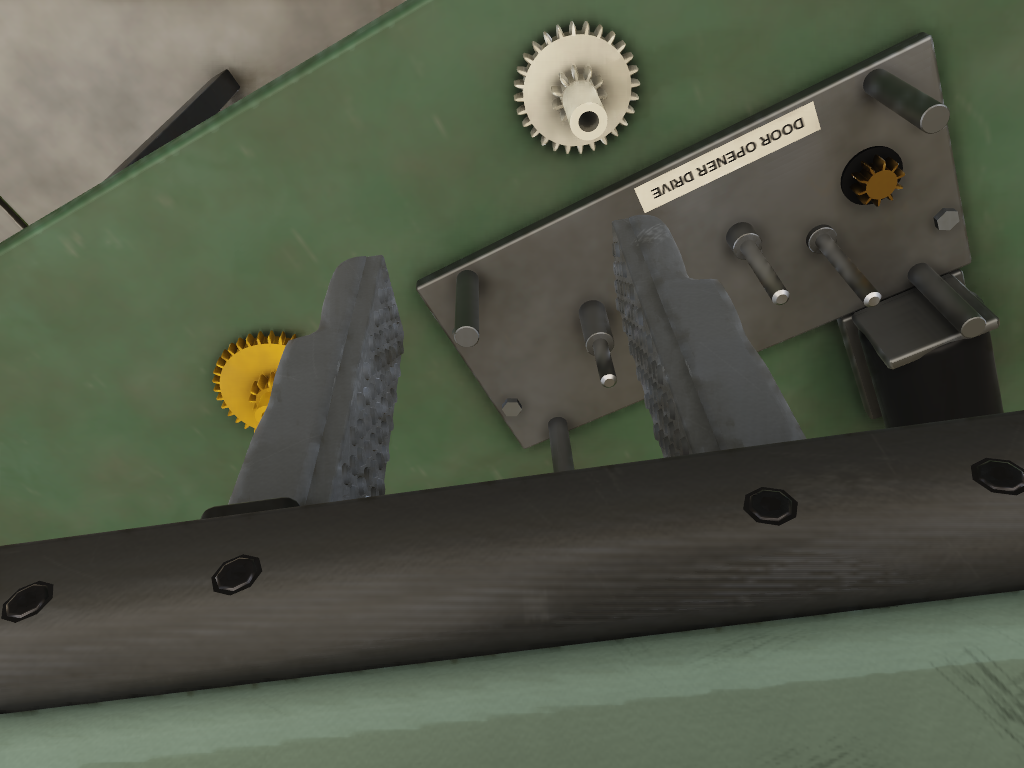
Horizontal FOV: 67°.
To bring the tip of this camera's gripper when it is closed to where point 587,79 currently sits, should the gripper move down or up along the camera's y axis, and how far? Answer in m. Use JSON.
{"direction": "up", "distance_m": 0.116}

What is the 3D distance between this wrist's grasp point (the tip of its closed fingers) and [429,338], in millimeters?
291

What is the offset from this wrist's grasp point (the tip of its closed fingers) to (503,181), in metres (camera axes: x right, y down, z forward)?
(-0.003, -0.082, 0.234)

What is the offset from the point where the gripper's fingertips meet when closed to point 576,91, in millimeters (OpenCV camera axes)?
(30, -106, 177)

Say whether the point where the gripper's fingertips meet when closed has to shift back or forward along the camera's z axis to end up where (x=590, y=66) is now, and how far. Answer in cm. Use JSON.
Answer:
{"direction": "forward", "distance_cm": 19.5}

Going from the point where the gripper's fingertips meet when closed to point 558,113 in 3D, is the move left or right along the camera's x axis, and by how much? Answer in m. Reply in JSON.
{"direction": "right", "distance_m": 0.024}

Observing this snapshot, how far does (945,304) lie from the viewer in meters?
0.392

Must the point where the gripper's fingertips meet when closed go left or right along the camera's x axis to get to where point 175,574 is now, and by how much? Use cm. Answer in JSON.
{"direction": "left", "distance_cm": 3.1}

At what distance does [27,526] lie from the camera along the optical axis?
524 mm

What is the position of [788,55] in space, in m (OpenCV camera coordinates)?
(0.131, -0.155, 0.365)

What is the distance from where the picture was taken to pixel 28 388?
0.459m

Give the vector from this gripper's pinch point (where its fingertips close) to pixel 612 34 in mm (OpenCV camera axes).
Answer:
(47, -136, 188)

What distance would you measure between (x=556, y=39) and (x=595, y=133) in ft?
0.181

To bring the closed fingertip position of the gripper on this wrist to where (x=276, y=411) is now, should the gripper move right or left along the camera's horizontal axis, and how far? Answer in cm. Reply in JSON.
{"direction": "left", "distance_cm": 3.4}

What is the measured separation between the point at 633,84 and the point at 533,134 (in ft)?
0.170

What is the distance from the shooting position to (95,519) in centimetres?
52.3

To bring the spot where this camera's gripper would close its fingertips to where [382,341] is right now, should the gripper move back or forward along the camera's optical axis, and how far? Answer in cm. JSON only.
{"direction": "back", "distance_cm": 1.9}

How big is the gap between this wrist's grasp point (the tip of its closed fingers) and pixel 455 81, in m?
0.239

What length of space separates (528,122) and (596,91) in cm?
3.6

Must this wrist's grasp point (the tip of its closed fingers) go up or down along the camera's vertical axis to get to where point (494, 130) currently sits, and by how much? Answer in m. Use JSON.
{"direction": "up", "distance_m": 0.103}
